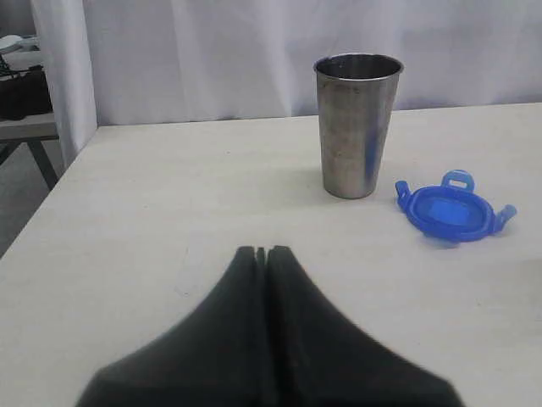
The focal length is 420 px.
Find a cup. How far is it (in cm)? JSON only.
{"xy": [356, 125], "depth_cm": 41.9}
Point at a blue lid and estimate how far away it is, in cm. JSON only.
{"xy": [452, 209], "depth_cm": 43.6}
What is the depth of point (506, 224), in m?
0.418
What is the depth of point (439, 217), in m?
0.425
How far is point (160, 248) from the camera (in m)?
0.420
